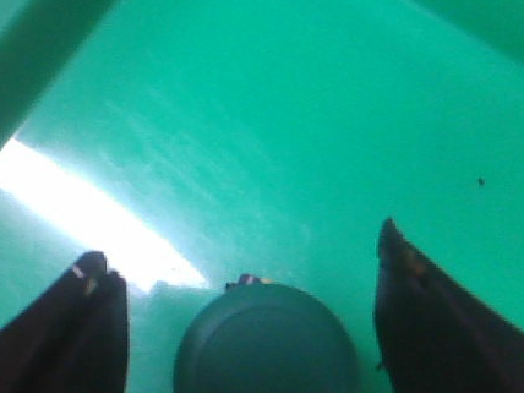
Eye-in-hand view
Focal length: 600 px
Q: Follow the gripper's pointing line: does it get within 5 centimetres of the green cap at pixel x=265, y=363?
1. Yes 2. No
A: 1.
